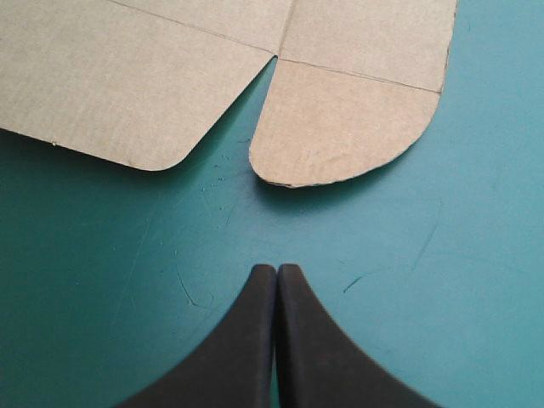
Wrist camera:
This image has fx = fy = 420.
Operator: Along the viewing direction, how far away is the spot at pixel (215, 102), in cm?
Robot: 23.5
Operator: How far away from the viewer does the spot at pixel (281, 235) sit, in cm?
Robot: 21.8
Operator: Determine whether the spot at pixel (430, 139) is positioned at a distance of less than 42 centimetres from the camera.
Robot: Yes.
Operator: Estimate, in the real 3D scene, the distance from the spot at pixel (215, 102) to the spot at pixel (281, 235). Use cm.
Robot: 8.3
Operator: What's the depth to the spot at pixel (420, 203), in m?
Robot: 0.223
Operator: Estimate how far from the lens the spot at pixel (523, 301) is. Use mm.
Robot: 204
